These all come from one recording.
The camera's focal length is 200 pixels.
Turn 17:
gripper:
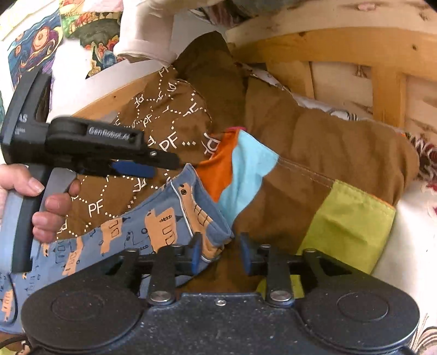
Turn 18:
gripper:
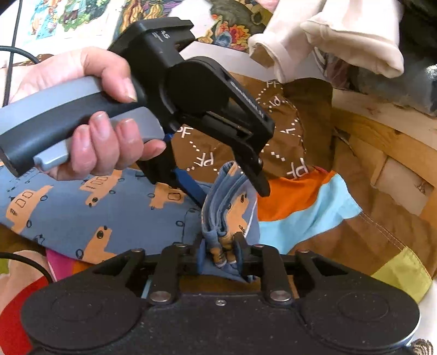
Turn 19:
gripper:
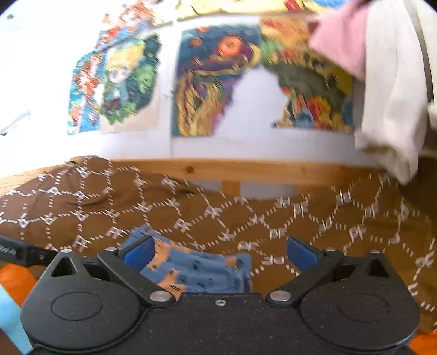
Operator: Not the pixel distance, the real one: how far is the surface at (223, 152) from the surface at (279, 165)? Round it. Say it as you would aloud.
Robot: Seventeen centimetres.
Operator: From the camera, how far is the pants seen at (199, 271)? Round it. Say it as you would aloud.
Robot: Twenty-six centimetres.
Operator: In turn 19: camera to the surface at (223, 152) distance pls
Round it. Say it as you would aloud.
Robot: Fifty-seven centimetres.
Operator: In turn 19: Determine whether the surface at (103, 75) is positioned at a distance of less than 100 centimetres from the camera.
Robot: Yes.
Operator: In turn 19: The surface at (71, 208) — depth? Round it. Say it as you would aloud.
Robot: Thirty-four centimetres.
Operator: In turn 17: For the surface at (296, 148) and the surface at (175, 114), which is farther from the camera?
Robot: The surface at (175, 114).
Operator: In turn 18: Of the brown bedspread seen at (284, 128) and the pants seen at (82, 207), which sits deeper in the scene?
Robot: The brown bedspread.
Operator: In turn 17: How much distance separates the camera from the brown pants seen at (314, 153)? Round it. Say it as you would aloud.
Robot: Fifteen centimetres.
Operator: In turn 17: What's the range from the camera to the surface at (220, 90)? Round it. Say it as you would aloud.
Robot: Thirty-five centimetres.
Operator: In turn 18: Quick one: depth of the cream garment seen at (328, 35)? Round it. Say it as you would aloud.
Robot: Twenty-one centimetres.
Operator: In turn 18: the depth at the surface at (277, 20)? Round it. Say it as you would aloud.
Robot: Twenty-eight centimetres.
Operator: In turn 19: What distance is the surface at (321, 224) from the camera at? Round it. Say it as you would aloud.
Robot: Thirty-seven centimetres.
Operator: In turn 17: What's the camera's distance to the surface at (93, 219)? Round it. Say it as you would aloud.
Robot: Thirty centimetres.
